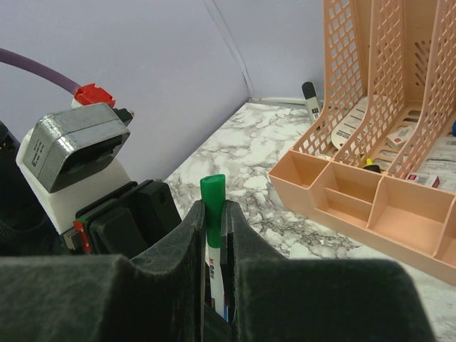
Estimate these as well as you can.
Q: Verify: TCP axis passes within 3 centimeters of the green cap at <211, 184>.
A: Yes.
